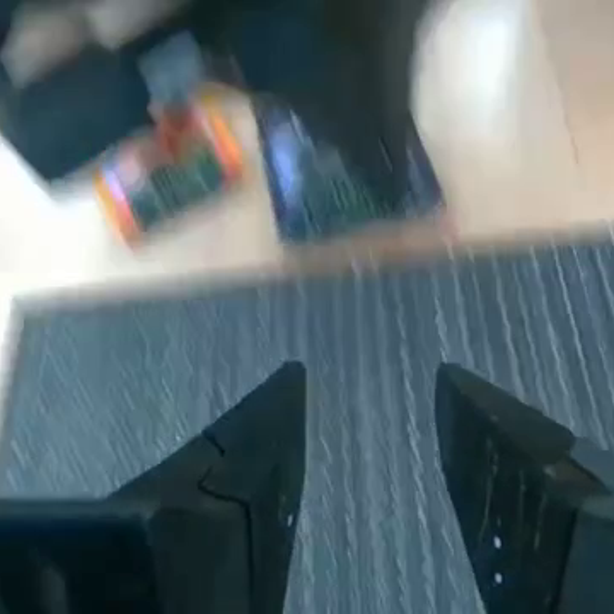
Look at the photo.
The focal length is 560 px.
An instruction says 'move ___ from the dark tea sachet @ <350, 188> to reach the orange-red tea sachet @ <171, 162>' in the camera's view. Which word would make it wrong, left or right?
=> Right.
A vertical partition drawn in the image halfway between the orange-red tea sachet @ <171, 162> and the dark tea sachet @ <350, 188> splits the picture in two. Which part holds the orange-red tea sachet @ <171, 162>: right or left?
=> Left.
